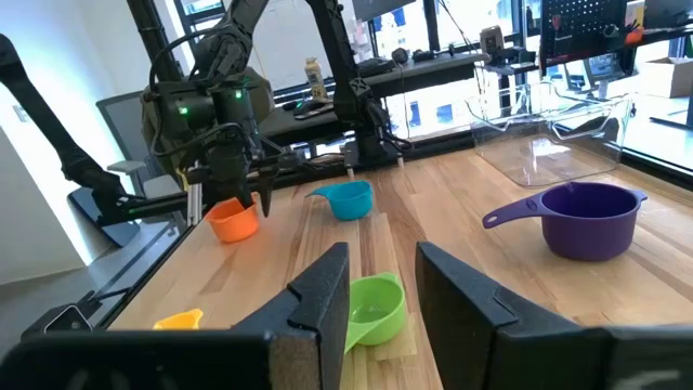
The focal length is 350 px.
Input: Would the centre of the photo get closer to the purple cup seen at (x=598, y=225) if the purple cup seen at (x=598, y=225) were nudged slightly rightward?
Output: No.
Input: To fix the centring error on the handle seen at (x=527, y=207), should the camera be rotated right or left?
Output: Right.
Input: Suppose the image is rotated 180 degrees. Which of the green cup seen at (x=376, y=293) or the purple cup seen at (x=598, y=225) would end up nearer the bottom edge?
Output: The purple cup.
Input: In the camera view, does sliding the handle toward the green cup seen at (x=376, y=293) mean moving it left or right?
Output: Left.
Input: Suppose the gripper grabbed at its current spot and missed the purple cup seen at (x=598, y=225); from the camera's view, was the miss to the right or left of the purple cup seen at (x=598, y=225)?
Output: Left.
